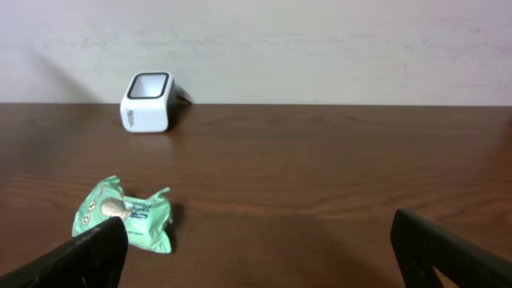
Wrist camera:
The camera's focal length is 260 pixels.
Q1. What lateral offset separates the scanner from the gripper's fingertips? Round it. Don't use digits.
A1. Twenty centimetres to the left.

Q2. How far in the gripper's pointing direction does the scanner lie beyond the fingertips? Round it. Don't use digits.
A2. Thirty-nine centimetres.

